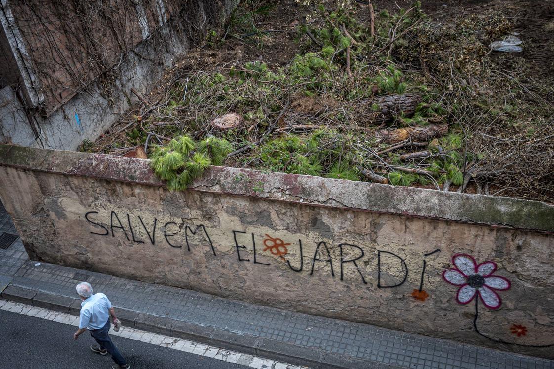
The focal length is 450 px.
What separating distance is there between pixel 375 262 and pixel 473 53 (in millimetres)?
4736

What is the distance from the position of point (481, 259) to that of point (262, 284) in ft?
8.81

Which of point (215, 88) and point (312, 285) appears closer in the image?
point (312, 285)

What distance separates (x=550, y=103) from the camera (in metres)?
7.22

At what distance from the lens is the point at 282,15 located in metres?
11.8

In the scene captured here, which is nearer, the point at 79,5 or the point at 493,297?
the point at 493,297

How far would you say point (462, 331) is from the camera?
209 inches

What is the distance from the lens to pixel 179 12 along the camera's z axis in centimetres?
1048

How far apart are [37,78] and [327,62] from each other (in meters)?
5.02

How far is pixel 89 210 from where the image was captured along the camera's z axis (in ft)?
20.3

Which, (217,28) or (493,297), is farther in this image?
(217,28)

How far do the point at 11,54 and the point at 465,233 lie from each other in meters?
6.96

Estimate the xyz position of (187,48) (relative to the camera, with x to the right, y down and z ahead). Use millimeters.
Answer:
(-2197, -3334, 10883)

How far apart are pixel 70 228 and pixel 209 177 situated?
2.65 meters

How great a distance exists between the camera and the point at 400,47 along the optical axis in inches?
337

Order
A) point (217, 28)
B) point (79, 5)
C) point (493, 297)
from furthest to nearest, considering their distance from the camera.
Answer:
point (217, 28) → point (79, 5) → point (493, 297)

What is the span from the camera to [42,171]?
5986 mm

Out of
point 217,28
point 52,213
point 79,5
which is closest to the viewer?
point 52,213

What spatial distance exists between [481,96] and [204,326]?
18.2 feet

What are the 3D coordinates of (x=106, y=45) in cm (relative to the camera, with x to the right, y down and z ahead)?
(-328, -268, 853)

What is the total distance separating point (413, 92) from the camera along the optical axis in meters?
7.59

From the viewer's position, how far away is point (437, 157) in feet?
20.7

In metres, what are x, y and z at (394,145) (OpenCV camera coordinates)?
(1.72, -0.57, 6.55)
